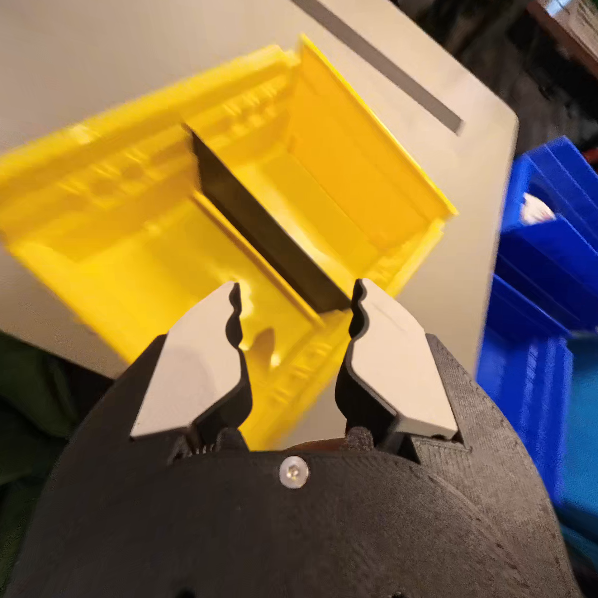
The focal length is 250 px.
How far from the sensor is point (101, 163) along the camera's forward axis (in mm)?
164

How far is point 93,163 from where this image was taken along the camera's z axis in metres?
0.160

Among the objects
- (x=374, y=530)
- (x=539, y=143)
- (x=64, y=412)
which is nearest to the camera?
(x=374, y=530)

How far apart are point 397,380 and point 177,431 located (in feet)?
0.198

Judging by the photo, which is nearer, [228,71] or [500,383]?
[228,71]

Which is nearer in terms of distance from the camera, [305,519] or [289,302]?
[305,519]

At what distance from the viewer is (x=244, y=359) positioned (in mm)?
80

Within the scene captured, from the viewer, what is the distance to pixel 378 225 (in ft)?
0.992

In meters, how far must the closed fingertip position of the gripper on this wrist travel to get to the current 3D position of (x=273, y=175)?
0.212

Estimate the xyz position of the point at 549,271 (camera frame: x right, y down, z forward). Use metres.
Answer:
(0.426, -0.047, 0.426)

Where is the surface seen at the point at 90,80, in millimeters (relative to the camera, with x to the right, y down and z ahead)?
(-218, -229, 262)

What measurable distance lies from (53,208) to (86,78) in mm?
209

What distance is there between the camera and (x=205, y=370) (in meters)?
0.076

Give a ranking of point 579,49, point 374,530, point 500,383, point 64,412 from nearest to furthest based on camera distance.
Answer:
1. point 374,530
2. point 64,412
3. point 500,383
4. point 579,49

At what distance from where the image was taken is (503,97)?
227.2cm

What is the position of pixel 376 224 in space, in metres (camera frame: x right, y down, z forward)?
(0.093, -0.090, 0.303)

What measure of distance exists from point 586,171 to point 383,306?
0.650m

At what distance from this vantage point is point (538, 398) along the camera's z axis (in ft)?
1.442

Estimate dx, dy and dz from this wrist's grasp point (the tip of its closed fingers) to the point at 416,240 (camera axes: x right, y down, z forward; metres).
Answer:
(0.121, -0.050, 0.111)

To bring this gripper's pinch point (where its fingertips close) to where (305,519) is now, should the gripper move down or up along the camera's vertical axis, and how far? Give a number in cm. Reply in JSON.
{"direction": "down", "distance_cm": 4.7}

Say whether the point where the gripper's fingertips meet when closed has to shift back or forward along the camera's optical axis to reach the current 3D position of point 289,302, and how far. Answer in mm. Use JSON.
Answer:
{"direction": "forward", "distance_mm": 130}

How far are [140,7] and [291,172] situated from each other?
26.3cm

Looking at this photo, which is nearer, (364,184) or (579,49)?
(364,184)

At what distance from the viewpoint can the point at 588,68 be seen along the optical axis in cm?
112.5

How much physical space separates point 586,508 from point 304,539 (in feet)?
1.993

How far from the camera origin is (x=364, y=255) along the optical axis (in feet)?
1.045

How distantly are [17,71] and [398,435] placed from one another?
0.428m
